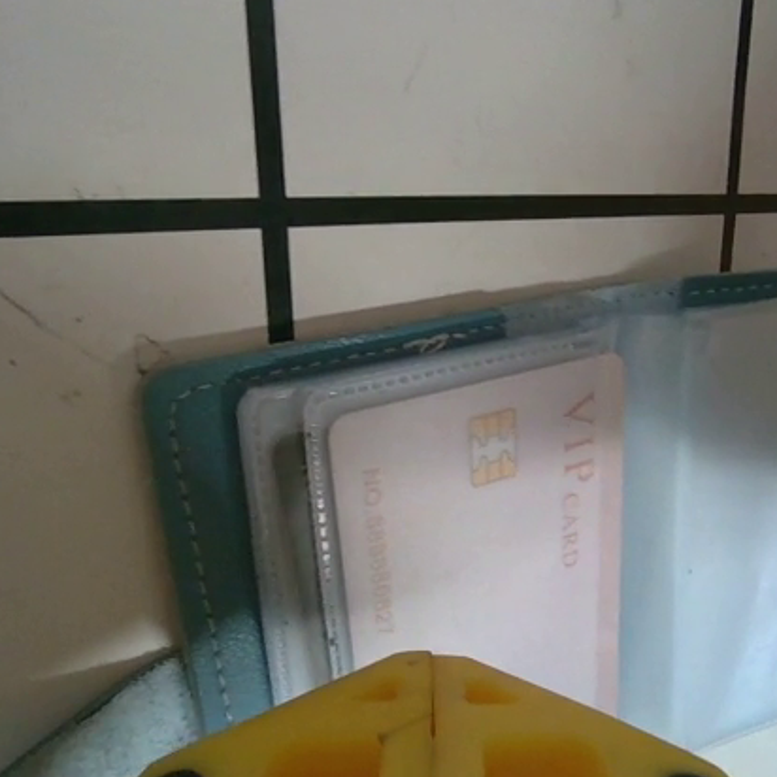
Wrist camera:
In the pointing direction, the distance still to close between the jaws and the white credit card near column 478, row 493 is 0.030 m.
